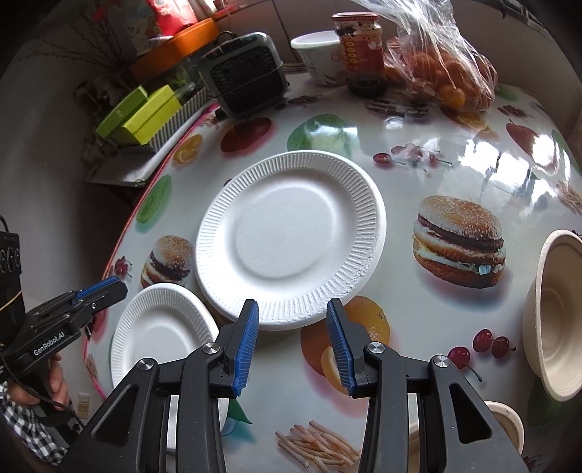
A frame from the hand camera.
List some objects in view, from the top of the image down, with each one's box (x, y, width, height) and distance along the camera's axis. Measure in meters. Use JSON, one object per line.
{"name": "orange fruit", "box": [384, 63, 20, 21], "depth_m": 0.234}
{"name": "green box", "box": [112, 95, 70, 50], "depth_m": 0.401}
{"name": "orange fruit", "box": [173, 134, 30, 30], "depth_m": 0.336}
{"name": "white paper plate", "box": [195, 151, 191, 179], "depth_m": 0.193}
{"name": "white paper plate", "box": [111, 283, 117, 169], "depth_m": 0.200}
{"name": "orange fruit", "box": [300, 296, 90, 80], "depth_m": 0.156}
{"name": "orange fruit", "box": [320, 346, 28, 49], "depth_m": 0.144}

